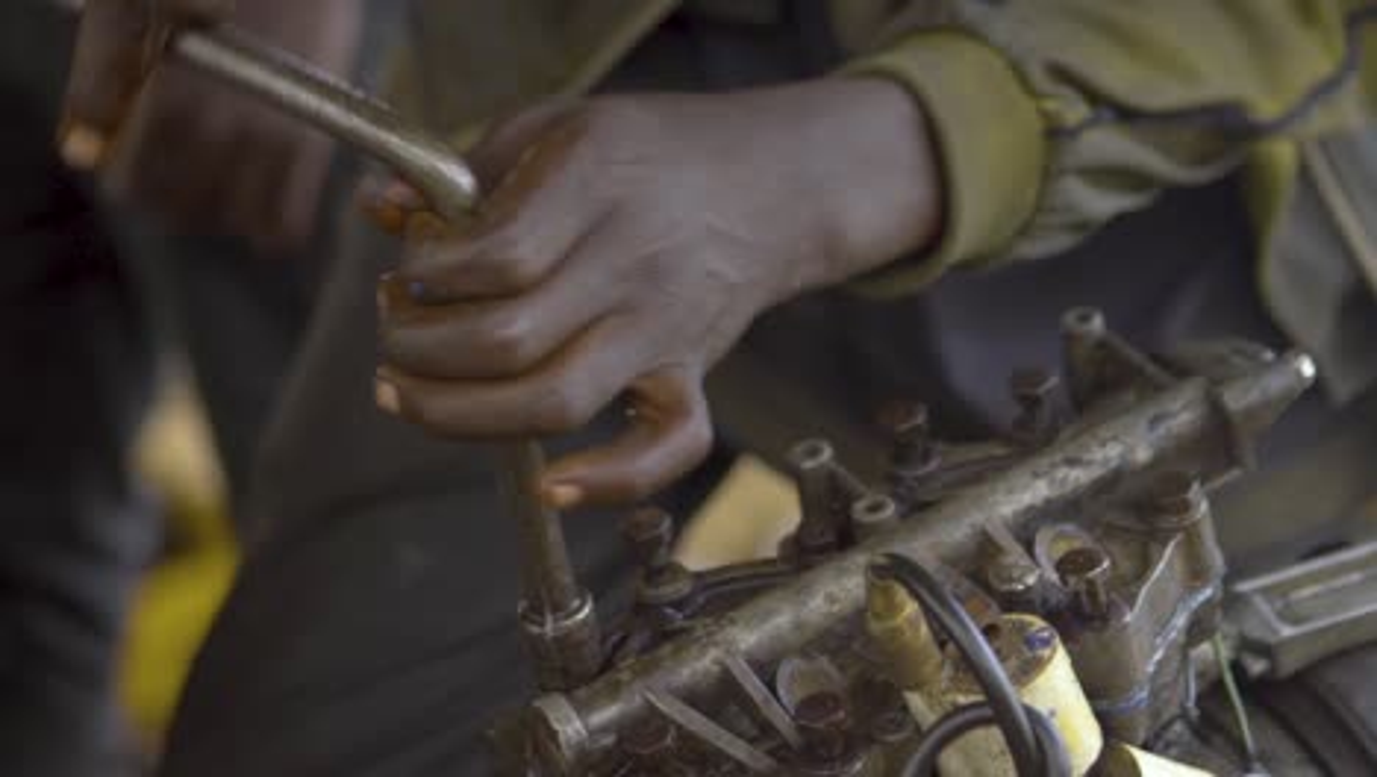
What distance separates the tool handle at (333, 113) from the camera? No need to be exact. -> roughly 95 cm
